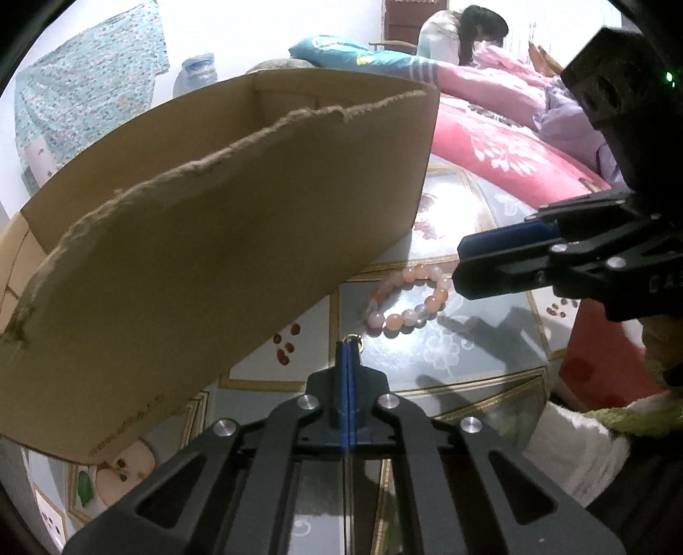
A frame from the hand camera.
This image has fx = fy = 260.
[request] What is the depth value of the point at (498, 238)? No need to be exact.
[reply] 11 cm
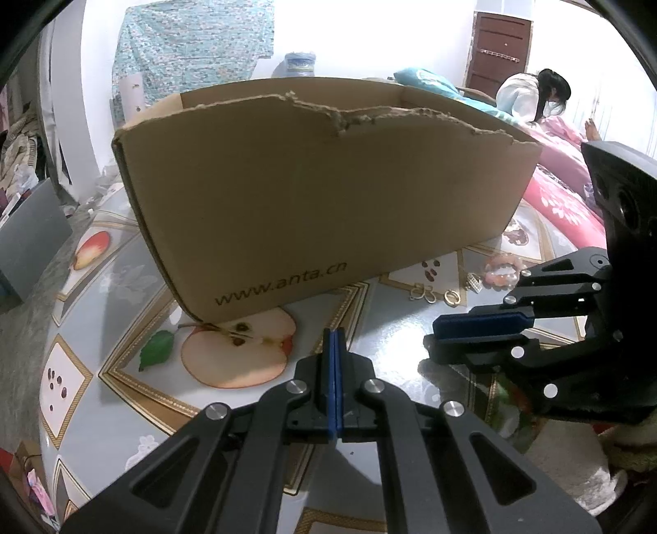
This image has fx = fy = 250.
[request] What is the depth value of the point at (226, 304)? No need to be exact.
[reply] 13 cm
